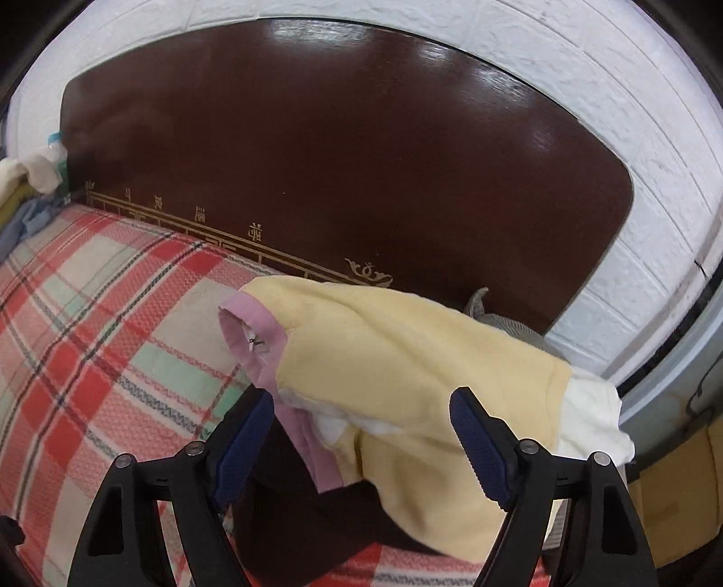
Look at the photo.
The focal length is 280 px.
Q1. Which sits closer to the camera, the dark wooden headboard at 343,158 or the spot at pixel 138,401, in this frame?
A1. In the depth comparison of the dark wooden headboard at 343,158 and the spot at pixel 138,401, the closer one is the spot at pixel 138,401.

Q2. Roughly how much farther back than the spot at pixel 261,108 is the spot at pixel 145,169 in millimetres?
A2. The depth gap between the spot at pixel 261,108 and the farther spot at pixel 145,169 is 41 mm.

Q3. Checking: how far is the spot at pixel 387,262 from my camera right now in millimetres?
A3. The spot at pixel 387,262 has a depth from the camera of 219 mm.

